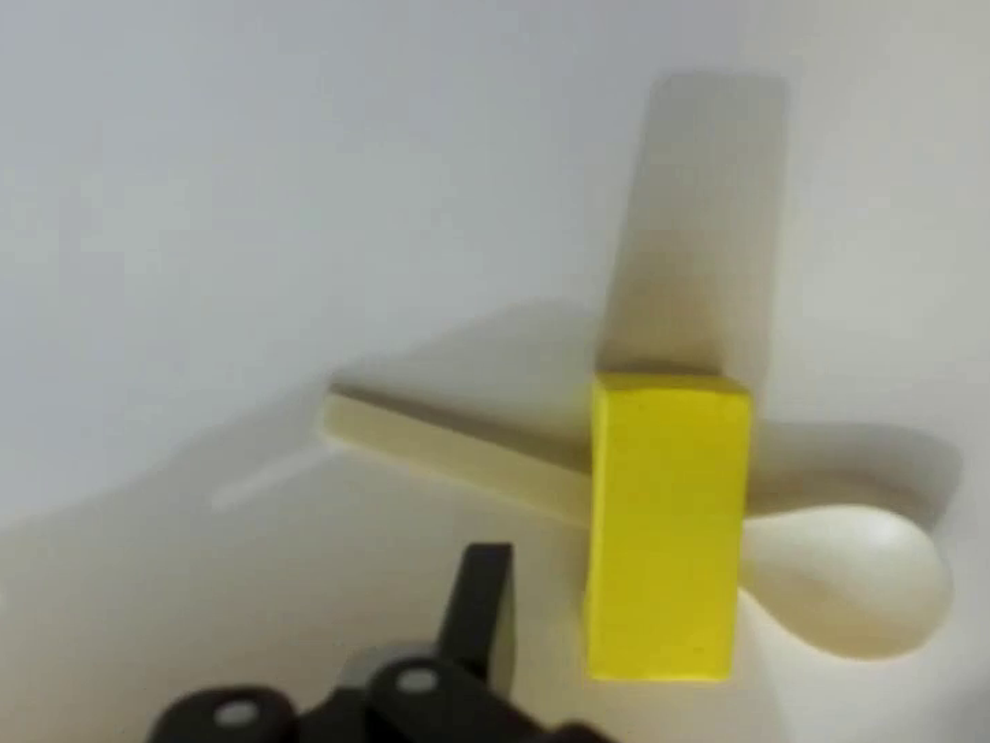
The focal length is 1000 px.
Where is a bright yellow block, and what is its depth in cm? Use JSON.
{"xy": [666, 418], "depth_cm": 19.9}
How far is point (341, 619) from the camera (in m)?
0.230
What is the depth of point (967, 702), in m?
0.247
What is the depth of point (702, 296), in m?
0.220
